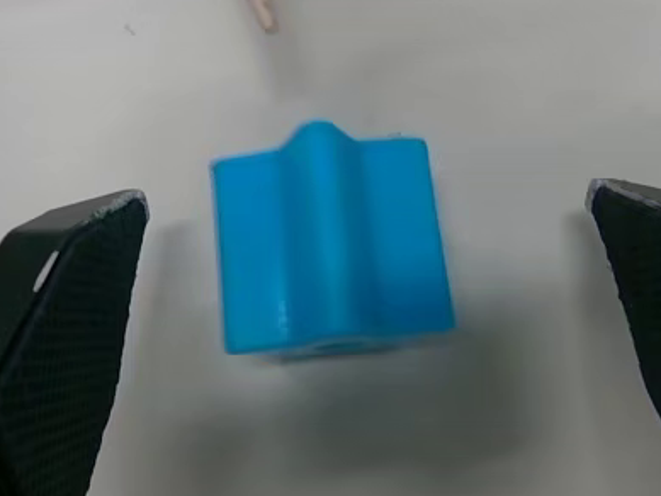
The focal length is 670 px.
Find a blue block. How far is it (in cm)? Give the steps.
Location: (327, 219)
Endpoints: (219, 244), (439, 228)
Apparent size = sqrt((439 - 219)^2 + (244 - 228)^2) = 221 px
True size ≈ 3.2 cm
Depth = focal length * true size / apparent size = 670 * 3.2 / 221 = 9.7 cm
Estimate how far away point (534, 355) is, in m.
0.106
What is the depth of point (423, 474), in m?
0.101
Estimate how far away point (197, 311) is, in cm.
11.2
